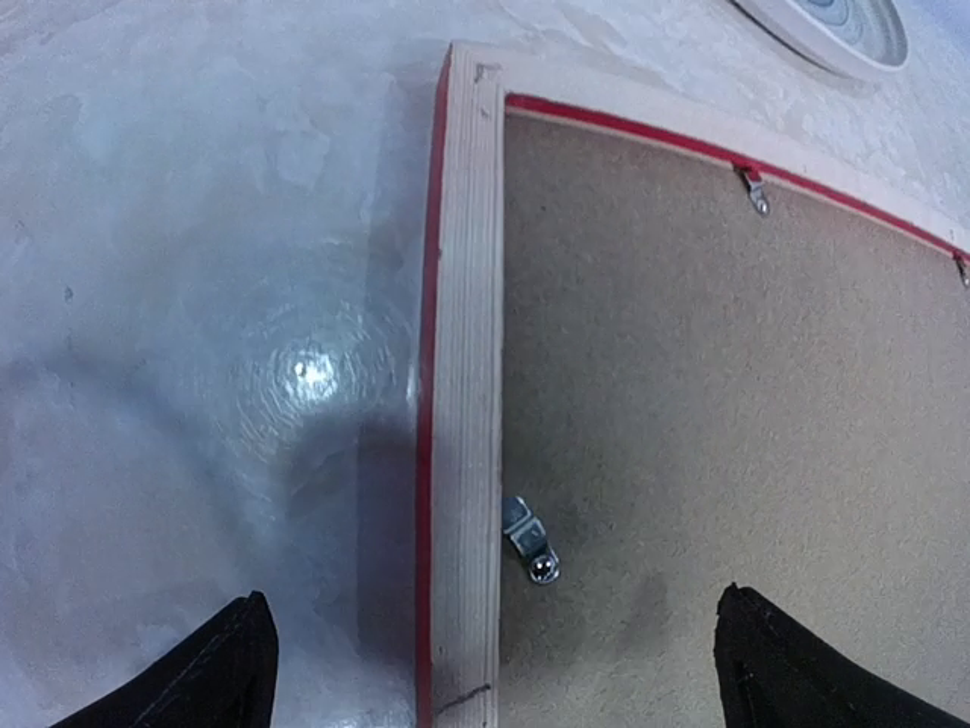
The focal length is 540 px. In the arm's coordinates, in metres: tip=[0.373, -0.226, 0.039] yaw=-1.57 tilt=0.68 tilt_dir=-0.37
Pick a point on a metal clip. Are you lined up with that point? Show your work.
Metal clip: at (523, 530)
Where the gripper would land, going straight down: (476, 614)
Error right in the image ≈ 0.014 m
Error up in the image ≈ 0.017 m
Image right, in the arm's axes = (cos(yaw), sin(yaw)) = (cos(-1.57), sin(-1.57)) = (0.001, -1.000)
Image up, in the arm's axes = (-sin(yaw), cos(yaw)) = (1.000, 0.001)
Move = error right · image right + error up · image up = 0.014 · (0.001, -1.000) + 0.017 · (1.000, 0.001) = (0.017, -0.014) m
New position = tip + move = (0.373, -0.226) + (0.017, -0.014) = (0.390, -0.240) m
Distance to move = √(0.017² + (-0.014)²) = 0.022 m
Lined up (within 0.02 m)? 0.022 ≥ 0.02, so no
